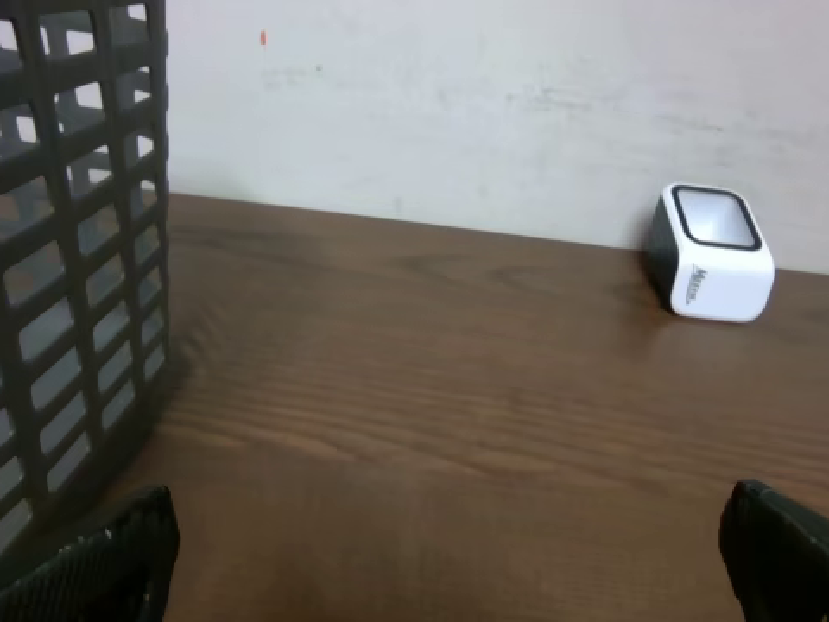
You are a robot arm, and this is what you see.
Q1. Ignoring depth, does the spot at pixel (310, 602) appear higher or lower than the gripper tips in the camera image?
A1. The spot at pixel (310, 602) is lower in the camera image.

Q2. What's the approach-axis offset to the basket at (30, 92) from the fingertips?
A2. 0.104 m more.

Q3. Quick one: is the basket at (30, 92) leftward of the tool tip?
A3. yes

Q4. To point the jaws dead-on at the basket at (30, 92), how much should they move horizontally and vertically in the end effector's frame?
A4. The gripper should go 0.123 m to the left and 0.059 m up.

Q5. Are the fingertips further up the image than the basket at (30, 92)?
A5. No.

